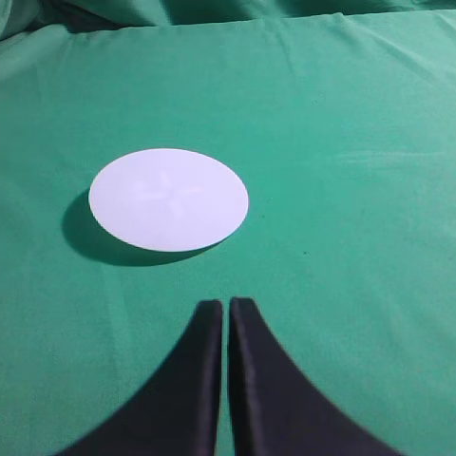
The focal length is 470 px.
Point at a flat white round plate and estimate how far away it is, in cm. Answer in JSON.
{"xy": [169, 199], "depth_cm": 34.2}
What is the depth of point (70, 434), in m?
0.220
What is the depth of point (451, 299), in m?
0.273
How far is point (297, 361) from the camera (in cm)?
24.6
